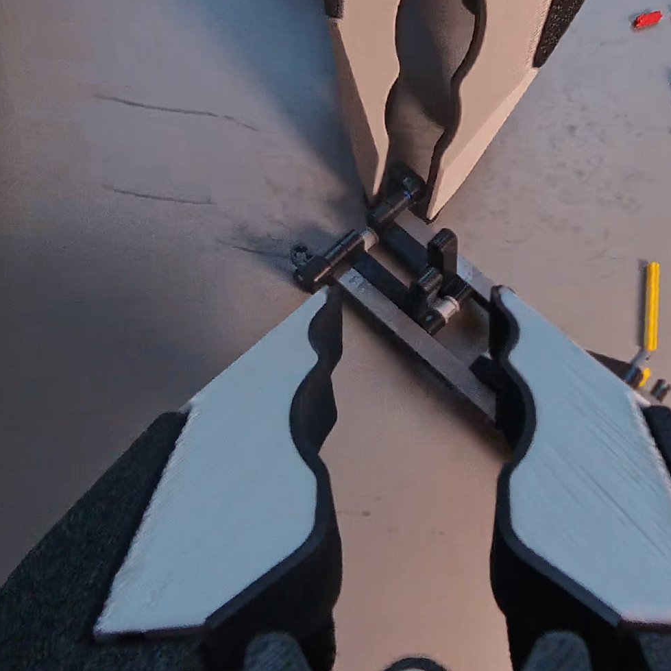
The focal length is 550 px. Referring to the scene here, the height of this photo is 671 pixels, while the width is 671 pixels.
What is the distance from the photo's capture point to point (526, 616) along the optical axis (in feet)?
0.23

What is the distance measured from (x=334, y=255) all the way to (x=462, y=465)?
89 millimetres

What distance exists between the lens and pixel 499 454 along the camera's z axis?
0.20 m

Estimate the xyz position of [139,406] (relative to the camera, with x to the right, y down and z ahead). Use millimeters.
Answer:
(-62, 24, 193)

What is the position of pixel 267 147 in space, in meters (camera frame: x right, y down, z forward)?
(-0.024, -0.073, 0.223)

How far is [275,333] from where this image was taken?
0.12 metres

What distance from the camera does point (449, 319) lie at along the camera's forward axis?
8.19 inches

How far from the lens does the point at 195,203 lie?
0.702 ft

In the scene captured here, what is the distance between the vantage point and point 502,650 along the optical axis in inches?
6.99

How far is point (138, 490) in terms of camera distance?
0.08 m

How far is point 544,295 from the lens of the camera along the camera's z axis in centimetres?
21.5

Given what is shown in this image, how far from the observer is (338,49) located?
0.18 m

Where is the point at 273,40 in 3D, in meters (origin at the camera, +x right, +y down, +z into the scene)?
(-0.022, -0.120, 0.236)
